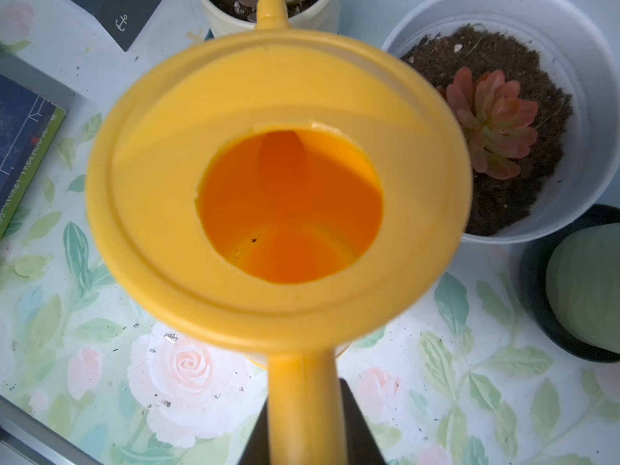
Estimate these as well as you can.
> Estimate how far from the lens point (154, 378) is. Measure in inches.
Close to 9.2 in.
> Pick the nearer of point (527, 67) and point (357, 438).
Point (357, 438) is closest.
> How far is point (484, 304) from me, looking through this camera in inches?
Roughly 9.8 in from the viewpoint.
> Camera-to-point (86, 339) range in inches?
About 9.3 in.
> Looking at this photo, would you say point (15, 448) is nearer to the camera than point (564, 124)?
no
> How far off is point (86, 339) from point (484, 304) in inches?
They're about 14.9 in apart.
